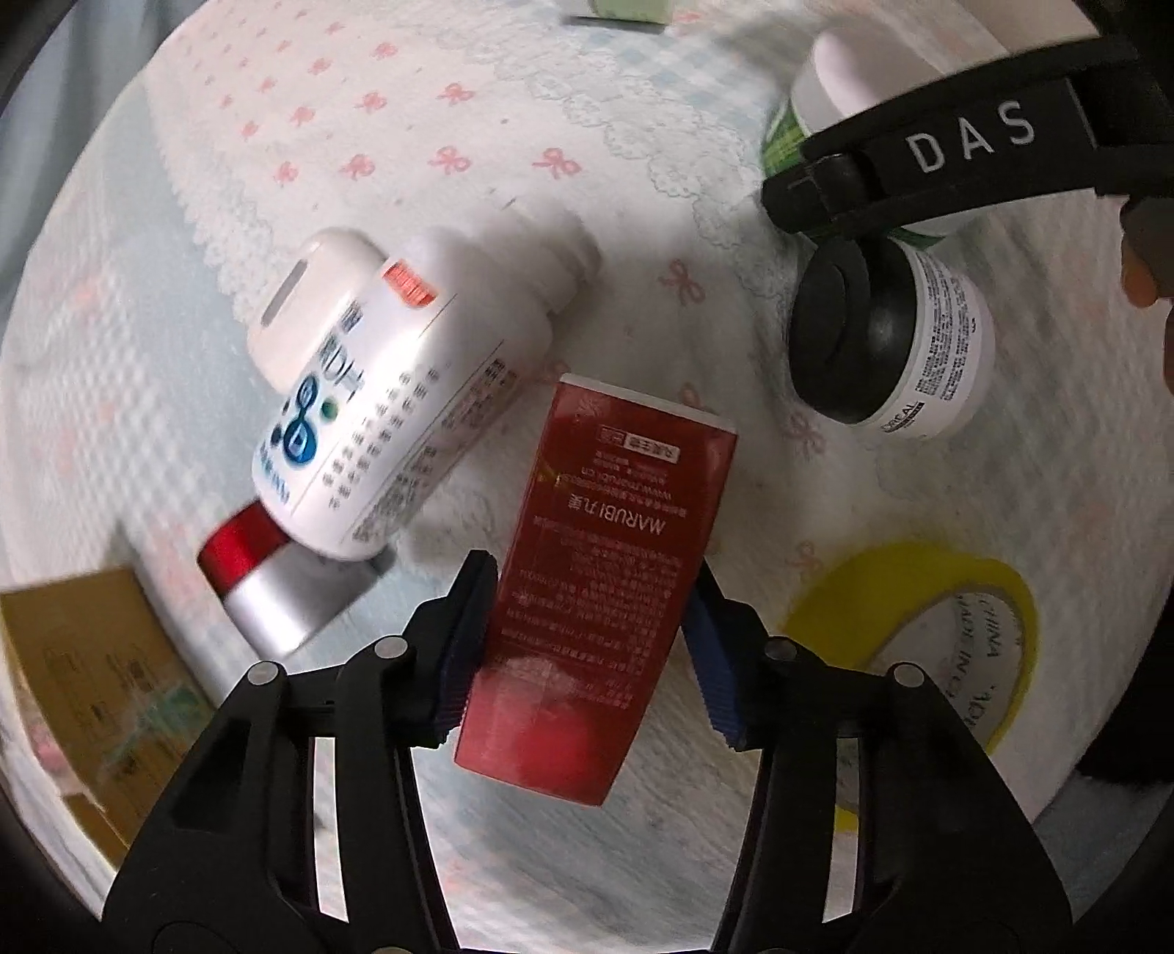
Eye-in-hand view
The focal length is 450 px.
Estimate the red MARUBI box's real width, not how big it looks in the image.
4.0 centimetres

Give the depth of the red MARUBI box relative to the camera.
9.2 centimetres

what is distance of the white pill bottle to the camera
9.2 centimetres

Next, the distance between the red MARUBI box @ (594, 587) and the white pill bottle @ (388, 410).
5.9 centimetres

